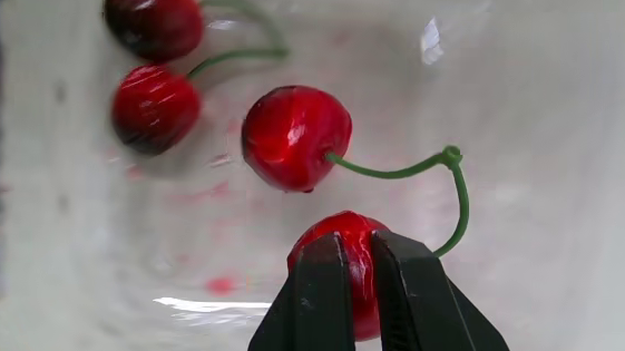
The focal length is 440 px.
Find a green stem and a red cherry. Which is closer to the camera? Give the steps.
Green stem: pixel (276, 51), depth ≈ 17.0 cm
Red cherry: pixel (296, 124), depth ≈ 11.5 cm
Compare the depths: 11.5 < 17.0
Closer to the camera: red cherry
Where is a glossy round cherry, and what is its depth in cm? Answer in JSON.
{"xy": [153, 13], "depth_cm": 14.0}
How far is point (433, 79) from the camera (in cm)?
17.7
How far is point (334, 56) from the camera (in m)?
0.173
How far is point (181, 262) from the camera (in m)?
0.177
